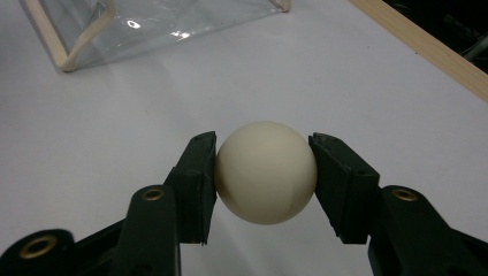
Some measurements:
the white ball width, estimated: 0.034 meters
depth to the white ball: 0.078 meters
